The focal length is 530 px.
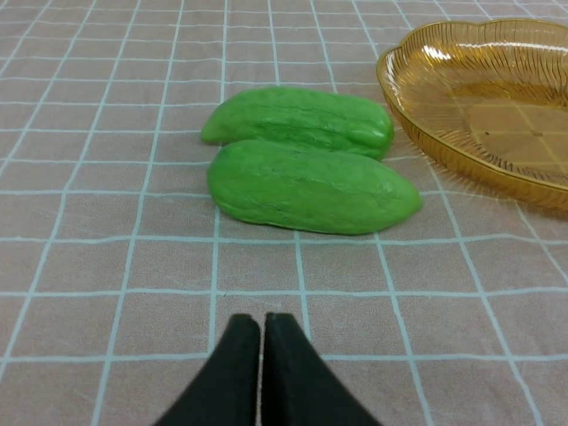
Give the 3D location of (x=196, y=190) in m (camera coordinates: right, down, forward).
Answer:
(-0.057, -0.015, 0.342)

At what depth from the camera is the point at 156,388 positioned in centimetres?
23.5

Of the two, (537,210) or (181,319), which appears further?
(537,210)

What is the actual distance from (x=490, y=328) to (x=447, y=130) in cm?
18.1

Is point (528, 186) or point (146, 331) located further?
point (528, 186)

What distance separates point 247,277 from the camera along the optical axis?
0.948ft

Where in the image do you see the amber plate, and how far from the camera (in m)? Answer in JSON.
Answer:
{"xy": [509, 112], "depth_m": 0.436}

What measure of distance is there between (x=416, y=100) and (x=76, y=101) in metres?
0.269

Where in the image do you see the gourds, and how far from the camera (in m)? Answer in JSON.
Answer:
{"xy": [299, 120], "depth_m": 0.349}

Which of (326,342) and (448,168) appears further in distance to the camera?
(448,168)

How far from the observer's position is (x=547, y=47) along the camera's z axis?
46.2 centimetres

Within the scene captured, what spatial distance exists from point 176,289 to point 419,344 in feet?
0.410

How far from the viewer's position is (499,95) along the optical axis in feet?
1.488

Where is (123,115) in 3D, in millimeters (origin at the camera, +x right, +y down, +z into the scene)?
(-123, -75, 406)

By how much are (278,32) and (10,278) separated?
360mm

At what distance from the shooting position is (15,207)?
0.319 metres

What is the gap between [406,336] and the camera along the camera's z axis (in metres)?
0.267

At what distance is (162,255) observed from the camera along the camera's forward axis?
0.297 meters

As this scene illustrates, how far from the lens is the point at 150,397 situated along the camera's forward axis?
23.2 centimetres
